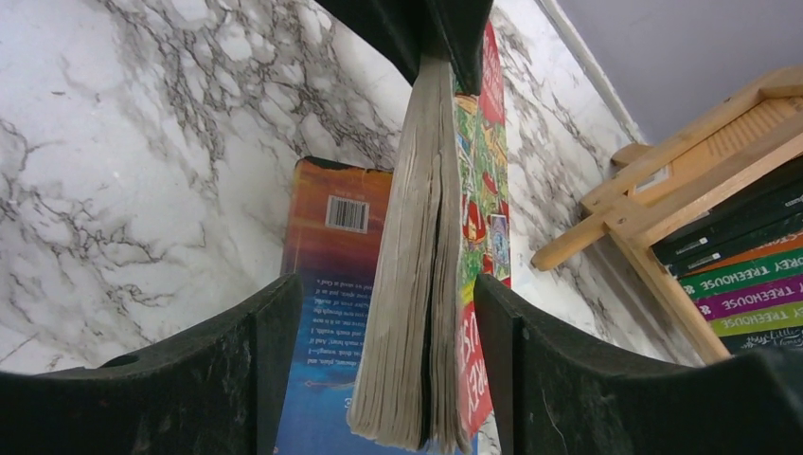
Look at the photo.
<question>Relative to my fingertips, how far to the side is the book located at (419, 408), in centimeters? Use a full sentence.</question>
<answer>With respect to the gripper tips, the lateral displacement of the book located at (419, 408) is 1.2 centimeters to the right.</answer>
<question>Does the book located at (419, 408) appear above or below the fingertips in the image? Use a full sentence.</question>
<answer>In the image, the book located at (419, 408) is below the fingertips.</answer>
